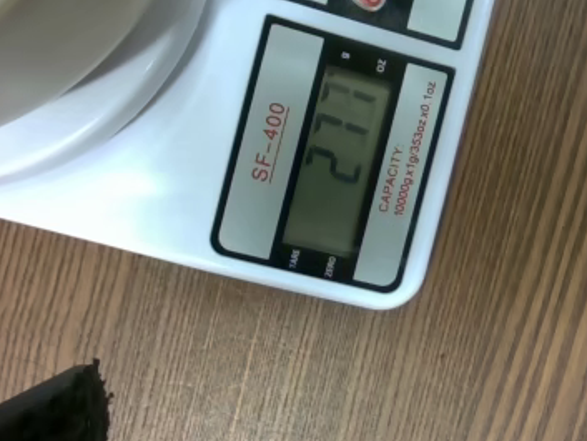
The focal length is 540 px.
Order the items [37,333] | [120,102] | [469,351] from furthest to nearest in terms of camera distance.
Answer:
[37,333], [469,351], [120,102]

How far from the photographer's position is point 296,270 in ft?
0.510

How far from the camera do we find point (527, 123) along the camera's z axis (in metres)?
0.162

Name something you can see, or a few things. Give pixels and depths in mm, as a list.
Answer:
- scale (423, 267): 155 mm

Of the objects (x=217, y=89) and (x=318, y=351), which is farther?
(x=318, y=351)

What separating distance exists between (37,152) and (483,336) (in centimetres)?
14.0

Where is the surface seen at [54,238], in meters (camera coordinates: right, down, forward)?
(-0.076, 0.006, 0.186)

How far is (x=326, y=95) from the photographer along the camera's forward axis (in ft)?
0.497

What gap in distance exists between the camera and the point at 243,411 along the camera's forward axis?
0.181 meters

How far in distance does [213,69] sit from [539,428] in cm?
15.0

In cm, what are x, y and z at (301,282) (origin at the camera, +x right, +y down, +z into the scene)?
(0.3, 1.7, 15.6)

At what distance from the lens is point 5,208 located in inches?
6.37

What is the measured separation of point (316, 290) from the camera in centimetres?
15.6

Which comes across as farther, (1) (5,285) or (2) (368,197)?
(1) (5,285)

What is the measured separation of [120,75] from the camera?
5.71 inches

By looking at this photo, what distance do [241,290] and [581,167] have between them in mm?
115

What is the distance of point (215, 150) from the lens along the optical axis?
15.4 cm
